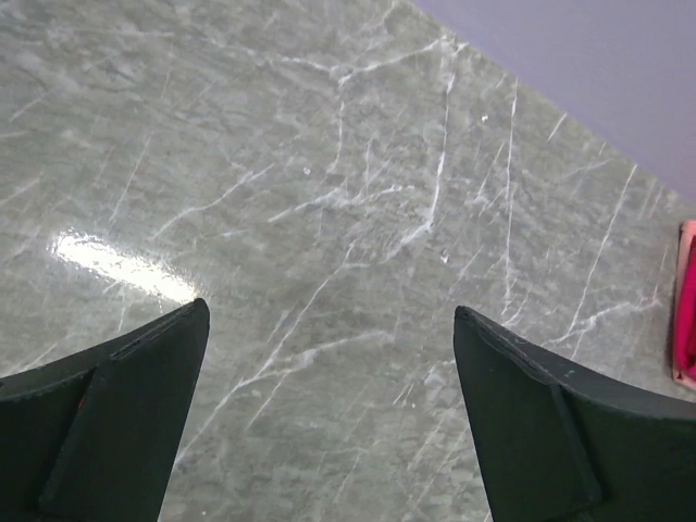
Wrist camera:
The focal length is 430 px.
Prompt: Looking at this photo, what's the depth of the surface at (563, 59)? Round it.
Response: 0.53 m

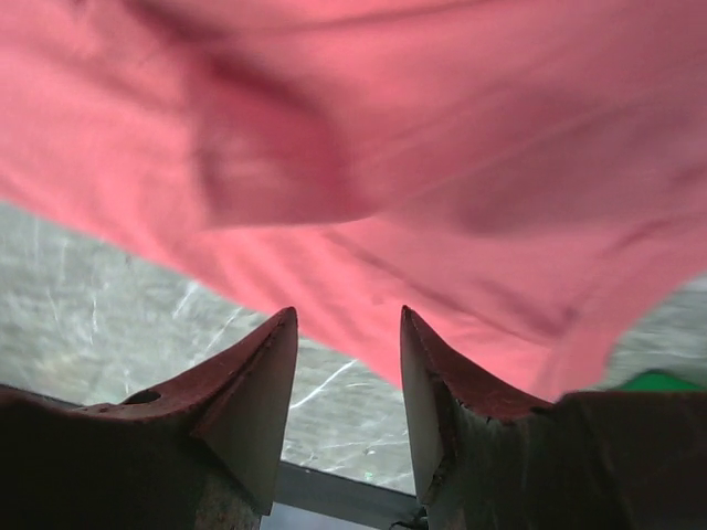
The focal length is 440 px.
Prompt: Looking at this photo, what's the depth of the surface at (178, 406)? Round it.
Response: 0.07 m

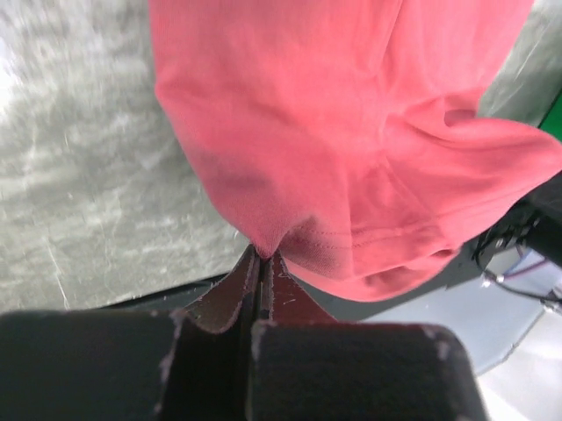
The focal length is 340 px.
Prompt: Looking at this photo, what's the depth of the surface at (203, 281)? Round it.
Response: 0.24 m

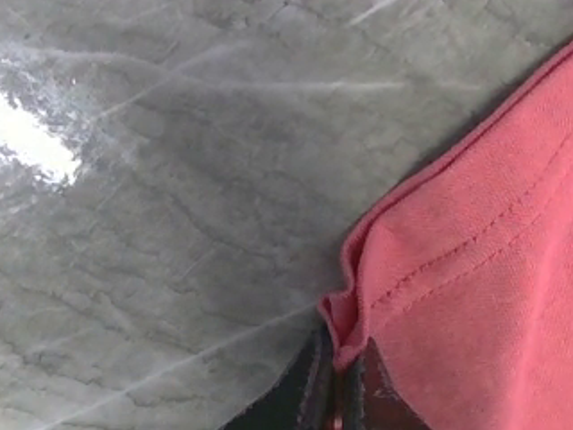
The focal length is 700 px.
Prompt: Looking at this photo, what's the depth of the surface at (552, 344)? Round it.
Response: 0.16 m

